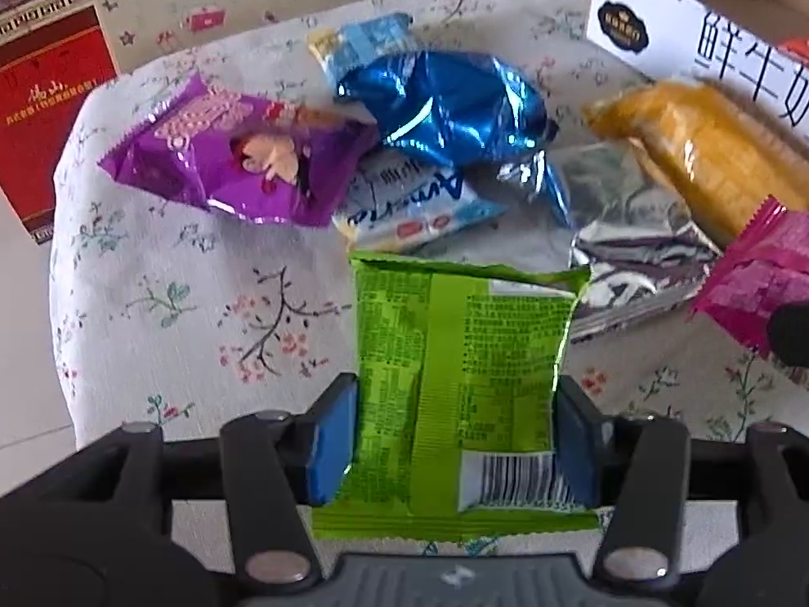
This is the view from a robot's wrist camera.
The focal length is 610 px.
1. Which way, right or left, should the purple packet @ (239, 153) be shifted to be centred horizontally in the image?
right
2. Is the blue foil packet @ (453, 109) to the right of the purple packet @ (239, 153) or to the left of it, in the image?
right
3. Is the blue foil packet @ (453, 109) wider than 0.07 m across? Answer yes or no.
no
